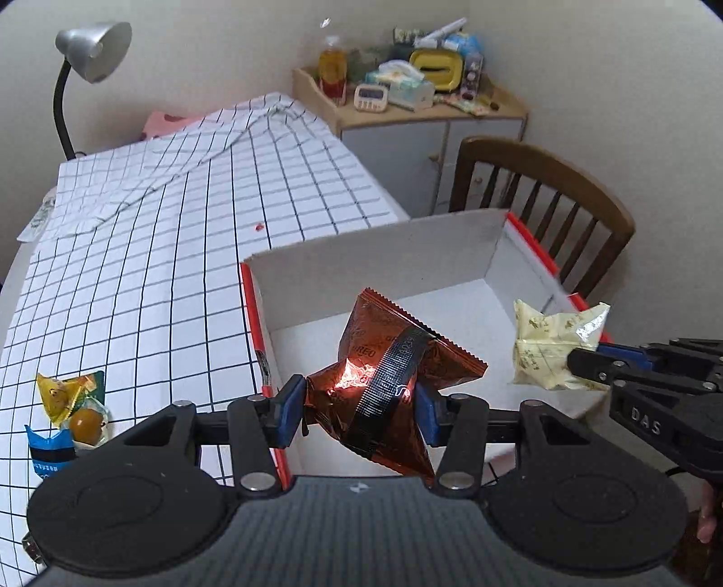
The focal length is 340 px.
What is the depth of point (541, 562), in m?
0.04
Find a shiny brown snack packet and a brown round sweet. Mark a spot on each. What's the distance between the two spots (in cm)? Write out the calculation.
Shiny brown snack packet: pixel (360, 398), depth ≈ 13.3 cm
Brown round sweet: pixel (86, 421), depth ≈ 24.9 cm
Difference in the image plane ≈ 29.5 cm
Depth difference = 24.9 - 13.3 = 11.6 cm
Straight-line distance = √(difference in the image plane² + depth difference²) = √(29.5² + 11.6²) = 31.7 cm
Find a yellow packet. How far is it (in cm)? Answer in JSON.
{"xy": [79, 388], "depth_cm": 28.2}
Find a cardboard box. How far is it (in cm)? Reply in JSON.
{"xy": [460, 270], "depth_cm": 38.0}
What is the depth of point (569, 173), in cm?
59.9
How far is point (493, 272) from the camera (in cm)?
38.5
